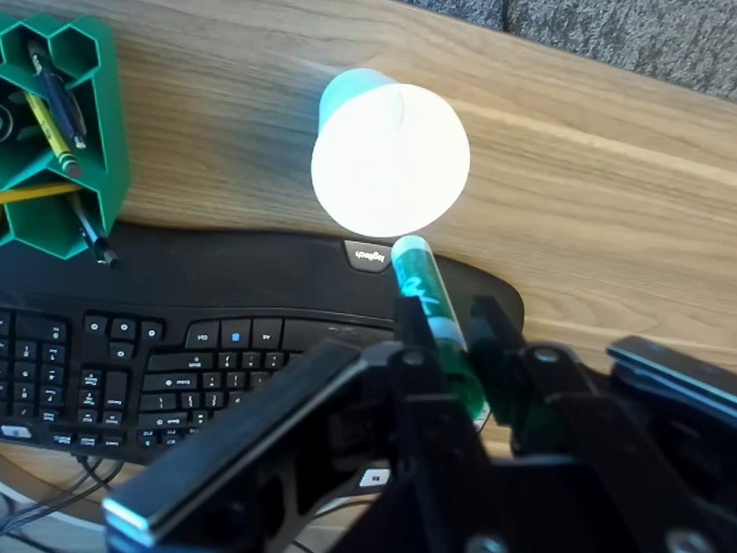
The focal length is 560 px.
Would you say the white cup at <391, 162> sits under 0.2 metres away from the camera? No.
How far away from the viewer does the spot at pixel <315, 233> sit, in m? 0.443
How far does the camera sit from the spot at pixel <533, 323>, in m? 0.531
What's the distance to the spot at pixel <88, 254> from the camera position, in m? 0.395
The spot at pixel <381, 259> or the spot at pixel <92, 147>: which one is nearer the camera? spot at pixel <92, 147>
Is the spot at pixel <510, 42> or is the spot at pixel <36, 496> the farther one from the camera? spot at pixel <36, 496>
